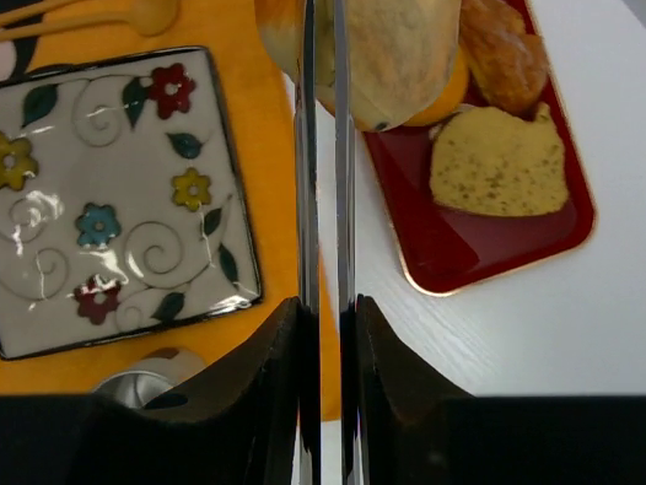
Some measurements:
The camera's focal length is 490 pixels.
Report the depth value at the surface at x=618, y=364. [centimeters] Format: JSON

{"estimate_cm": 40.1}

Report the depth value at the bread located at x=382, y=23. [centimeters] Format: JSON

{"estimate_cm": 17.2}

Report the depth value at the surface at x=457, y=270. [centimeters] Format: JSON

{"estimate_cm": 39.4}

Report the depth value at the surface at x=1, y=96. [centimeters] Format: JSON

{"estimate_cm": 38.8}

